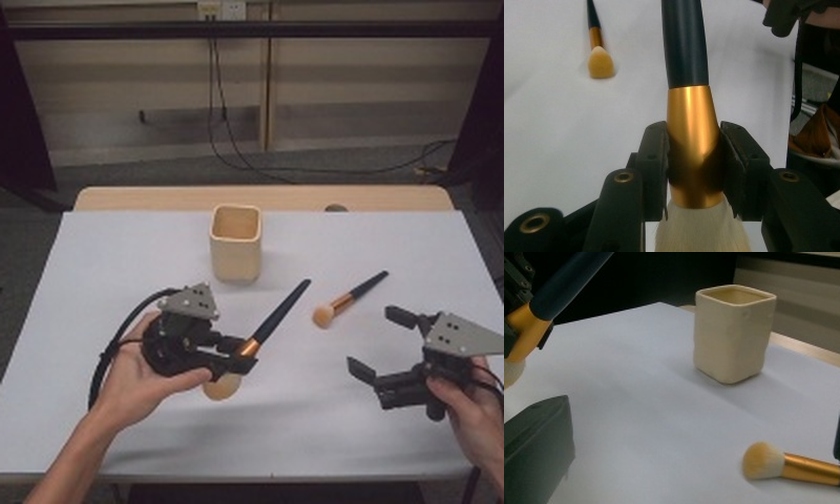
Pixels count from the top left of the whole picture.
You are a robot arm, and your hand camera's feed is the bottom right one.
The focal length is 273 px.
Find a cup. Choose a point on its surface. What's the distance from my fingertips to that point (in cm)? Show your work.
Where the fingertips would meet: at (700, 402), depth ≈ 11.2 cm
Cup: at (735, 331), depth ≈ 31.5 cm
Forward = object depth - fingertip depth = 31.5 - 11.2 = 20.3 cm
Right of the fingertips ≈ 5.6 cm
Down from the fingertips ≈ -7.1 cm
Straight-line distance = √(forward² + right² + down²) = √(20.3² + 5.6² + (-7.1)²) = 22.2 cm
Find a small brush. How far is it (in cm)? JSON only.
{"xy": [790, 465], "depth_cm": 22.8}
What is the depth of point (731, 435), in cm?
28.2
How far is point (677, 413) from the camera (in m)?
0.313
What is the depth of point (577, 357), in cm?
42.9
